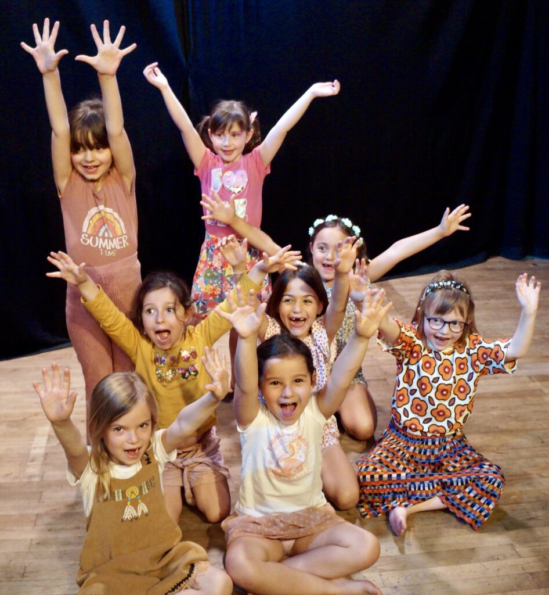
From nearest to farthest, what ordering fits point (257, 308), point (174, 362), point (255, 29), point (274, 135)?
point (257, 308)
point (174, 362)
point (274, 135)
point (255, 29)

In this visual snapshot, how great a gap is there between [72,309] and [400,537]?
1389 mm

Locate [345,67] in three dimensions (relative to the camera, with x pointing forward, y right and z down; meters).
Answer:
(4.24, 0.40, -1.30)

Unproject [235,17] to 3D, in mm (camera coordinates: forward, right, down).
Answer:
(3854, -199, -1446)

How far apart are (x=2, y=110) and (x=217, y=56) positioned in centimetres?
113

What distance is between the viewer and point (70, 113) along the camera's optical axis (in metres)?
2.63

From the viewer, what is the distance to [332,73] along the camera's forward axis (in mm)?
4207

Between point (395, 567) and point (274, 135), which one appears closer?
point (395, 567)

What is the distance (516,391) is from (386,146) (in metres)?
1.80

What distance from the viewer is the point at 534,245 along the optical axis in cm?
511

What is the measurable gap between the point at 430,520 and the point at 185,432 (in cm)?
98

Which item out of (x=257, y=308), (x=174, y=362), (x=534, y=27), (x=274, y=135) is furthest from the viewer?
(x=534, y=27)

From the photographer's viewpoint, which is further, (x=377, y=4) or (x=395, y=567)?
(x=377, y=4)

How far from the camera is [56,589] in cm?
226

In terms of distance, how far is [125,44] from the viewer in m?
3.60

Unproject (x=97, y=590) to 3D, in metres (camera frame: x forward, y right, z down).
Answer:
(2.01, -0.48, 0.79)

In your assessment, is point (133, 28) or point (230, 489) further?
point (133, 28)

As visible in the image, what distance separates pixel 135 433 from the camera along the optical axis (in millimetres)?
2055

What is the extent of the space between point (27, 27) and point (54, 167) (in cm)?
111

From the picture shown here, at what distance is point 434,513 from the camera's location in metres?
2.60

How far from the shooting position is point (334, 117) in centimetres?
431

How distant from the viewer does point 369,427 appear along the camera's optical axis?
117 inches

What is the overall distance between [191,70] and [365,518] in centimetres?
242
